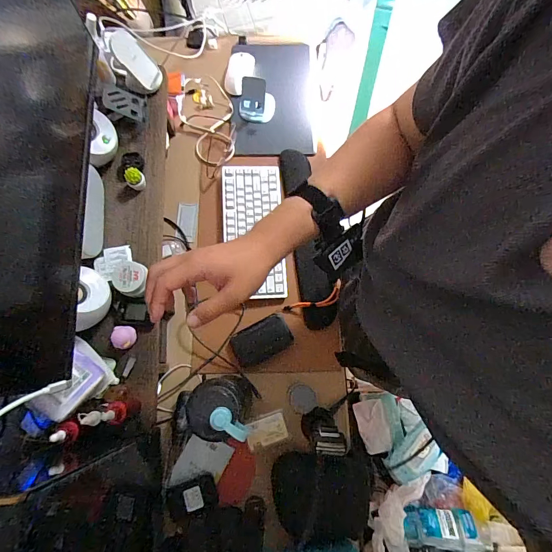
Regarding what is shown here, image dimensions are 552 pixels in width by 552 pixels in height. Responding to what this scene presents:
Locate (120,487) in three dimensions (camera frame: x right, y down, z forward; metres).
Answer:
(-0.273, 0.372, 0.611)

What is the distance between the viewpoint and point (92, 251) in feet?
2.192

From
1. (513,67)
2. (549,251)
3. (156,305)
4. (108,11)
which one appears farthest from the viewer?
(108,11)

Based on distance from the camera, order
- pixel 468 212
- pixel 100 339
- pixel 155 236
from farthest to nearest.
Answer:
pixel 155 236 → pixel 100 339 → pixel 468 212

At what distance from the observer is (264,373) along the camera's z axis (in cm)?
72.0

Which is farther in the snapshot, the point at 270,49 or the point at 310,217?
the point at 270,49

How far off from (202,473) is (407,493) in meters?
0.479

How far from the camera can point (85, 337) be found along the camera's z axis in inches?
25.14

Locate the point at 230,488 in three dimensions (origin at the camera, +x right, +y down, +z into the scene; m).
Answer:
(-0.086, 0.405, 0.665)

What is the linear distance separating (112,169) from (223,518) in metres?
0.710

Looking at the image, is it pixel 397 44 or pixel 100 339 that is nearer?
pixel 100 339

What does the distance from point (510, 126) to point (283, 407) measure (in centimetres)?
60.4

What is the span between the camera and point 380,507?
78.8cm

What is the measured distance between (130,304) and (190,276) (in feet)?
1.141

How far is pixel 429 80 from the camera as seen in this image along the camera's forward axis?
0.342 metres

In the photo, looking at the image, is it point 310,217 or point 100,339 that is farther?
point 100,339

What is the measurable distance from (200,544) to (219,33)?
3.799 ft

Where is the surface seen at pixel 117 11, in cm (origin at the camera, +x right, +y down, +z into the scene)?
(-39.4, -65.6, 86.6)

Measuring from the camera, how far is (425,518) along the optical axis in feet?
2.550

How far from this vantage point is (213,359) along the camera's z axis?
722 mm

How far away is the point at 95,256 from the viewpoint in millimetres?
672

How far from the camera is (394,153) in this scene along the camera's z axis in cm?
39.9

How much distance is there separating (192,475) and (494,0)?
77.3 cm
